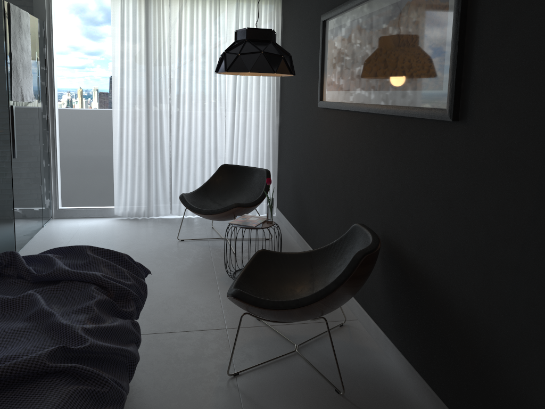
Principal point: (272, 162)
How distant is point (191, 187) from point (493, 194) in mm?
4043

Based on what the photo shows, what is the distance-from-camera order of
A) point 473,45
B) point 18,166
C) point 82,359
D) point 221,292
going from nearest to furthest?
point 82,359 < point 473,45 < point 221,292 < point 18,166

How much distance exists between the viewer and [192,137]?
5307 mm

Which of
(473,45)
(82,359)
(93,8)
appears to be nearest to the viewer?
(82,359)

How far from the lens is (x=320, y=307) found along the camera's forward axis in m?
2.24

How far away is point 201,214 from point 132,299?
213 cm

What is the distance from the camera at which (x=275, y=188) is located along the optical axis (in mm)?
5565

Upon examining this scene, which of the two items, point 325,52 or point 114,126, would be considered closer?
point 325,52

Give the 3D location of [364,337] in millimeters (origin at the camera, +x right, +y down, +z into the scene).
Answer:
(554, 1048, 2820)

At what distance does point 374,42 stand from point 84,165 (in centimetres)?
371

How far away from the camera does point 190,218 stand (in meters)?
5.38

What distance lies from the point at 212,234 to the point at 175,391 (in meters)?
2.57

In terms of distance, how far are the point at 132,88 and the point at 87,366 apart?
389cm

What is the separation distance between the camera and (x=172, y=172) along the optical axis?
532 centimetres

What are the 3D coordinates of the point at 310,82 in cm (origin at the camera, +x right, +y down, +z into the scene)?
(33, -71, 419)

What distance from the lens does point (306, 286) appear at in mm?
2758

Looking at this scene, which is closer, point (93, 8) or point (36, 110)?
point (36, 110)

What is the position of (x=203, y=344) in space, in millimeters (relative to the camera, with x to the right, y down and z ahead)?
(-397, 1038, 2687)

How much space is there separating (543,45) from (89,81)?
15.2 ft

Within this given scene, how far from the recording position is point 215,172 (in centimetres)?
490

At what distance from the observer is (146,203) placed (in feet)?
17.4

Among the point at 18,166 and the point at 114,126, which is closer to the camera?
the point at 18,166

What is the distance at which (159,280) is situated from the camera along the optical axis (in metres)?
3.57
